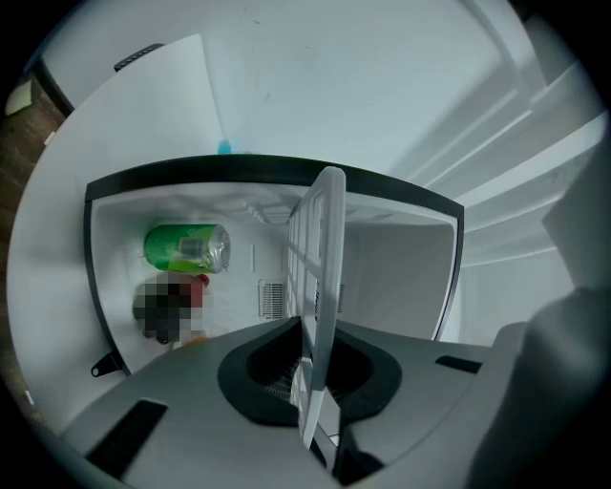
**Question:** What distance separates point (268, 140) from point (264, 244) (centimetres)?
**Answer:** 43.7

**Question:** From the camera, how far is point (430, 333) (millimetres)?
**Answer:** 152

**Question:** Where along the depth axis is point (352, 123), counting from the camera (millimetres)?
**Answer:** 418

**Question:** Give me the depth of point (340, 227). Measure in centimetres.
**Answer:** 6.6

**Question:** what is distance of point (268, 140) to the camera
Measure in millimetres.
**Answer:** 459

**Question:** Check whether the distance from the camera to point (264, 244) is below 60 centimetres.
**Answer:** Yes.

